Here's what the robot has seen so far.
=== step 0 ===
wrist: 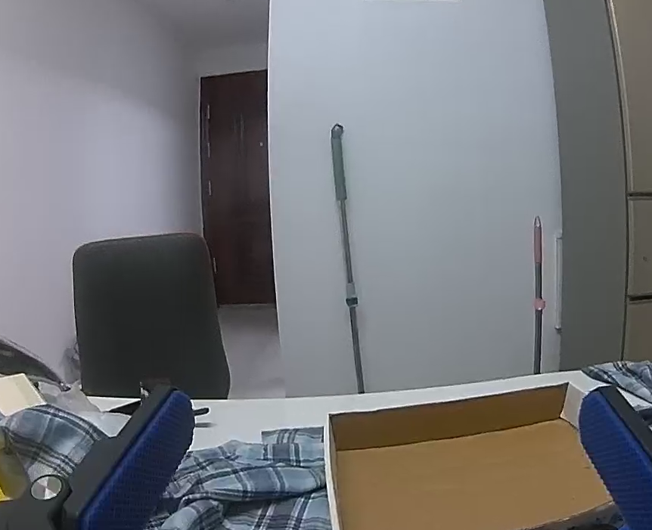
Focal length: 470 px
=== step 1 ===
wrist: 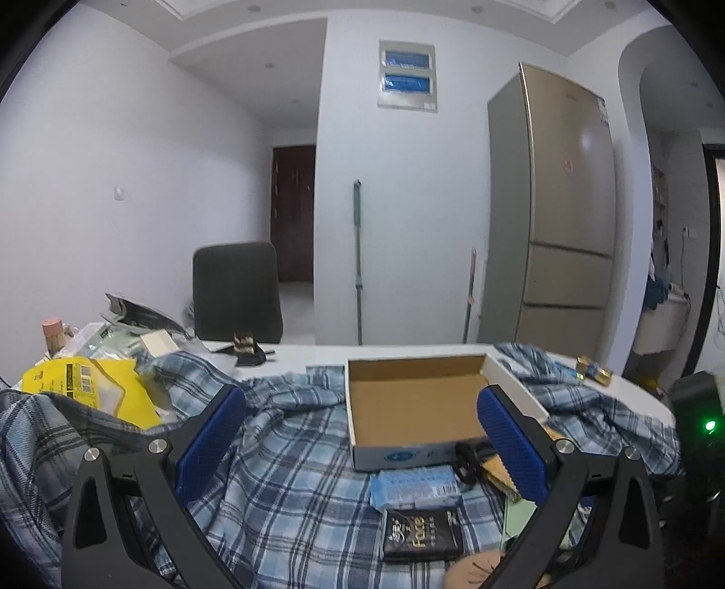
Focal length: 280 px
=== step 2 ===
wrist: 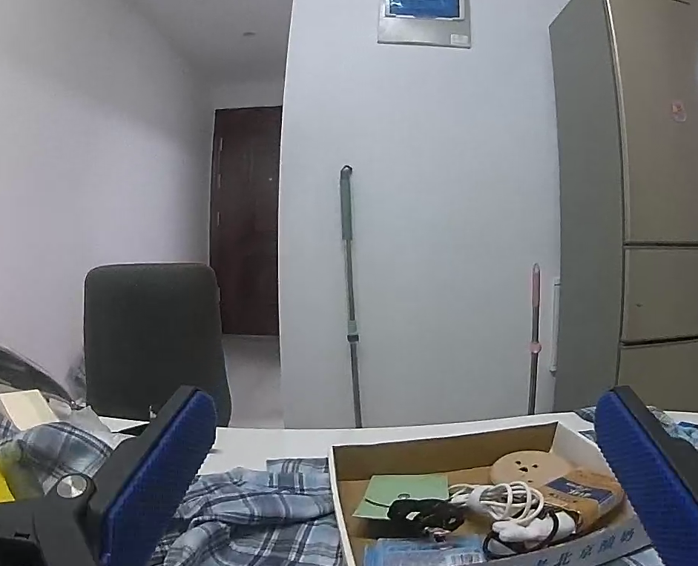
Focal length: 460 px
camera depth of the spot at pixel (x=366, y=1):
140 cm.
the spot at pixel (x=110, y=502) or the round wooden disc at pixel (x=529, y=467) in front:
The spot at pixel (x=110, y=502).
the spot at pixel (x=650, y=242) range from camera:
94 cm.
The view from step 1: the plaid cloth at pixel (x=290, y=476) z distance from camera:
24 cm.
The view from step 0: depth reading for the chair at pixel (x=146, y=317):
105 cm.
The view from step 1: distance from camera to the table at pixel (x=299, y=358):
51 cm.
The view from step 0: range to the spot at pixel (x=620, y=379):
47 cm.
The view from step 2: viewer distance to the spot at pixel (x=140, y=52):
256 cm.
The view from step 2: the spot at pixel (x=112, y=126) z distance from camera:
238 cm.
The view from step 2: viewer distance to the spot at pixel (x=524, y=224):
144 cm.
